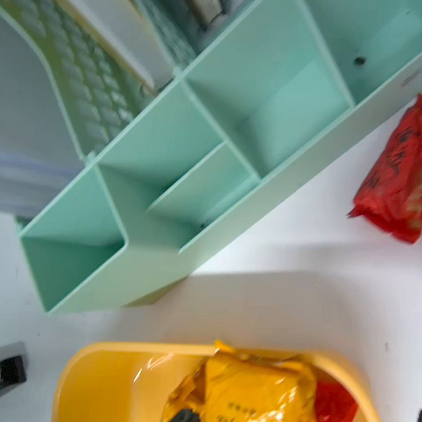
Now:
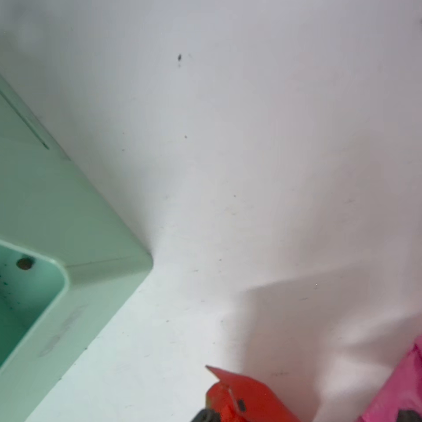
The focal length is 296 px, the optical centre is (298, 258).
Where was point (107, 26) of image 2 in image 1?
out of view
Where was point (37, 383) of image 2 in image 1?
[364, 121]
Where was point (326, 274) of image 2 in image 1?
out of view
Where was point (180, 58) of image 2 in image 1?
out of view
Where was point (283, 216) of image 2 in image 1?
out of view
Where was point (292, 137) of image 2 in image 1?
out of view
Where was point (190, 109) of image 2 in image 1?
out of view
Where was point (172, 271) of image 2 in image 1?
out of view
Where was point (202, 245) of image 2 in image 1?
out of view
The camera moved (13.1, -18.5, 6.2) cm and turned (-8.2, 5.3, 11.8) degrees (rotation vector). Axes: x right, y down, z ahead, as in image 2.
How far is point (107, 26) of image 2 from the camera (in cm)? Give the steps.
Match in image 1: out of view, so can't triangulate
Depth by eye: about 13.5 cm
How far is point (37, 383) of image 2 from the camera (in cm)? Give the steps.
Match in image 1: (364, 121)
Lens distortion: small, but non-square pixels can throw off triangulation
Depth by eye: about 14.1 cm
